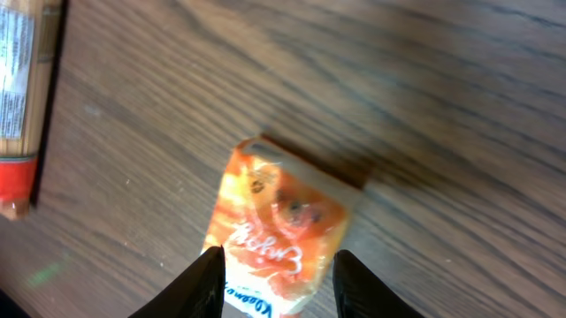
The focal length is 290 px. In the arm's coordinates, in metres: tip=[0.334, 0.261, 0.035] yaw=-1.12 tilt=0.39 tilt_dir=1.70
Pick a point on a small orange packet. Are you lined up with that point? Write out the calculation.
Small orange packet: at (279, 221)
Where the gripper would land: (297, 234)
Error right in the picture: about -0.008 m
Error up in the picture: about 0.005 m
Picture right, in the arm's axes = (cos(yaw), sin(yaw)) = (cos(-1.12), sin(-1.12)) = (0.436, -0.900)
Picture up, in the arm's axes = (-sin(yaw), cos(yaw)) = (0.900, 0.436)
Move = error right * picture right + error up * picture up = -0.008 * (0.436, -0.900) + 0.005 * (0.900, 0.436) = (0.001, 0.009) m
Goal = tip + move = (0.334, 0.261) + (0.001, 0.009) = (0.335, 0.270) m
Distance to move = sqrt(0.001^2 + 0.009^2) = 0.009 m
Lined up (within 0.02 m)? 0.009 < 0.02, so yes
